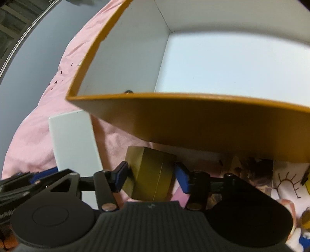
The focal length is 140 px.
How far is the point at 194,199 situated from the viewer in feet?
0.213

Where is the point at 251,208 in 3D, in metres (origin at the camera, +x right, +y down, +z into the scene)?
(0.045, 0.035, 0.048)

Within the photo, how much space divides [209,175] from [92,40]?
49.5 cm

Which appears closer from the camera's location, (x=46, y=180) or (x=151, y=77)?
(x=46, y=180)

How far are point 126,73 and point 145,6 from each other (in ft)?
0.403

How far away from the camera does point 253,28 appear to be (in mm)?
146

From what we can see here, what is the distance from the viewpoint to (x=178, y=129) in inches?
3.94

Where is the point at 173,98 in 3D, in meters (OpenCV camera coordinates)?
(0.009, -0.014, 0.061)

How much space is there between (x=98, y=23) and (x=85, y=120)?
0.439 meters

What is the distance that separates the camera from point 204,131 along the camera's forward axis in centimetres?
9.1

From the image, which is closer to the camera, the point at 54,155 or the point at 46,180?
the point at 46,180

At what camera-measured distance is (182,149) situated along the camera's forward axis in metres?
0.168

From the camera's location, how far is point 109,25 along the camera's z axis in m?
0.120

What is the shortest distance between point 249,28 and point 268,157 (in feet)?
0.658

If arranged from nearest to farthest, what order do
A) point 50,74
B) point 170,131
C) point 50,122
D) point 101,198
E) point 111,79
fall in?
1. point 101,198
2. point 170,131
3. point 111,79
4. point 50,122
5. point 50,74

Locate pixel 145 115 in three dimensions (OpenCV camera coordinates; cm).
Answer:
(-0.4, -1.0, 9.1)

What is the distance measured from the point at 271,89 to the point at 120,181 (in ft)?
0.657

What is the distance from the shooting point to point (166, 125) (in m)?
0.100

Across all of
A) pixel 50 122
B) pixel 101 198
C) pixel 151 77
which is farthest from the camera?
pixel 151 77

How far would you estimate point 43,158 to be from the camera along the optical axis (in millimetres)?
169

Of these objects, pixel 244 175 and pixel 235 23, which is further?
pixel 235 23

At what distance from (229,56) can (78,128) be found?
236 millimetres

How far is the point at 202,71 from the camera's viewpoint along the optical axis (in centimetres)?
18.7
